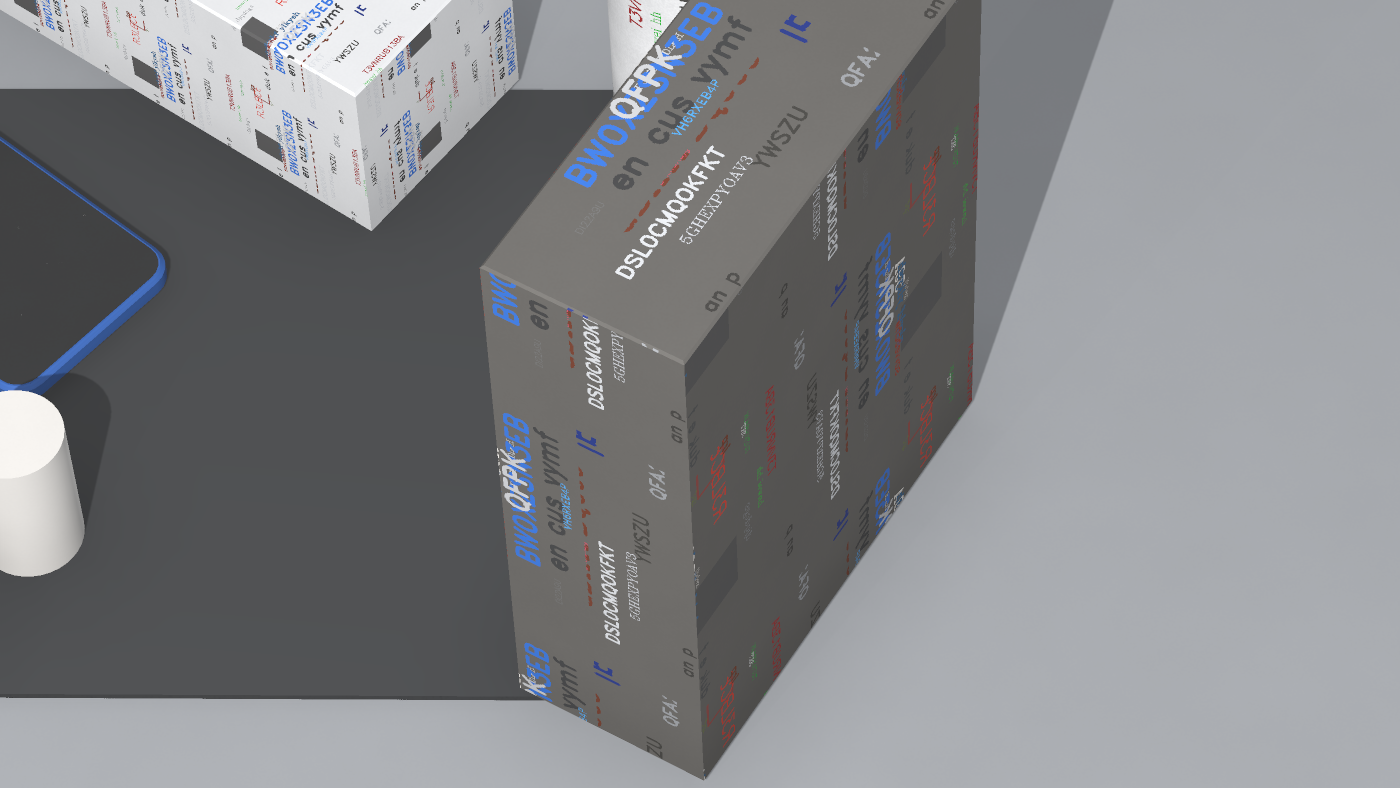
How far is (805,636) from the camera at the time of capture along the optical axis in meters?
1.682

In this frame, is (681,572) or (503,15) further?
(503,15)

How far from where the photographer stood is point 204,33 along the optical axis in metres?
1.755

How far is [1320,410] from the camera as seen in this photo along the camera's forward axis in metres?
1.730

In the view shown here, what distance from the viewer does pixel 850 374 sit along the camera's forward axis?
1612 mm

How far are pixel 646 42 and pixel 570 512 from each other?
0.219m

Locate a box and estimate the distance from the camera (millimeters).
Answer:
[730,351], 1510 millimeters

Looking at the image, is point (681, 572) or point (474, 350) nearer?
point (681, 572)

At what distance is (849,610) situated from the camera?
1.691 m

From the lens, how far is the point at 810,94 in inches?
60.38

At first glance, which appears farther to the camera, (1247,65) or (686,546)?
(1247,65)

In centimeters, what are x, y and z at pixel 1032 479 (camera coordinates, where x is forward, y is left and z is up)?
(171.7, -10.3, -2.6)

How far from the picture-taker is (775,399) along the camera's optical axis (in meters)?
1.561

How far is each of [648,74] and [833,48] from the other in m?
0.052

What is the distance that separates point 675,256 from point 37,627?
0.294 meters

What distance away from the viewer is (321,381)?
1743 millimetres

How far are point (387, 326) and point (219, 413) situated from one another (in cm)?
6.1

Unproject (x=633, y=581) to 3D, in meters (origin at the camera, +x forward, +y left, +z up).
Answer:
(1.586, 0.019, -0.054)
